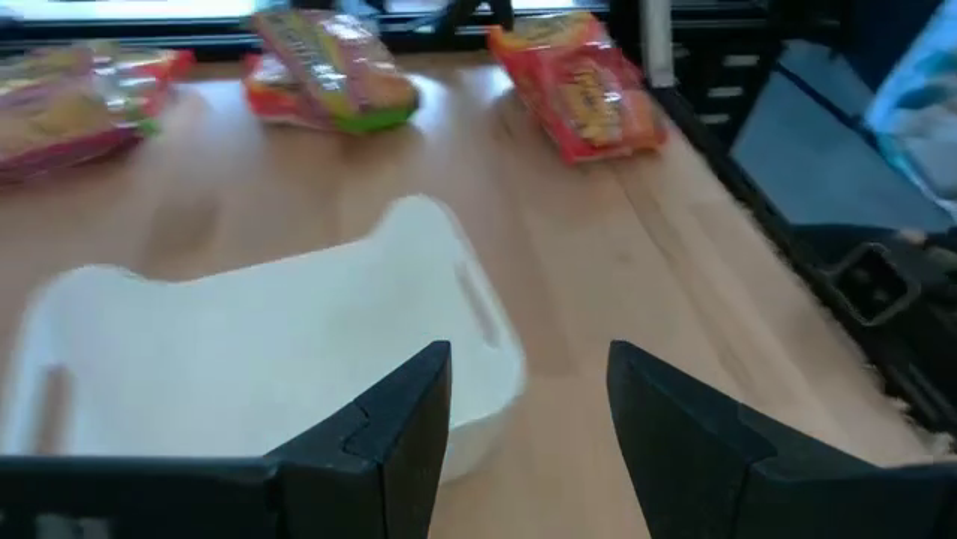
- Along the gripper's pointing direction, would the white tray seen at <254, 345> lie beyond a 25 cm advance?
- nope
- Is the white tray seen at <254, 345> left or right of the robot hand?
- That's left.
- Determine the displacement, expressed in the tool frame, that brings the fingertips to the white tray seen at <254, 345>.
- It's 15.2 cm left, 8.8 cm down and 17.0 cm forward.
